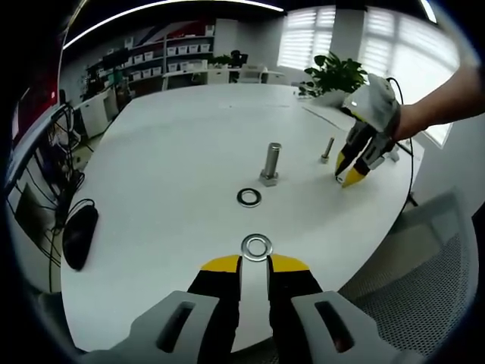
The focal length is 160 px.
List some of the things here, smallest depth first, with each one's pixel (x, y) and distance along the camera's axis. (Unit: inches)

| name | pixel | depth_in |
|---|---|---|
| silver metal washer | [245, 249] | 7.1 |
| large silver bolt | [268, 176] | 10.0 |
| green potted plant | [333, 79] | 28.1 |

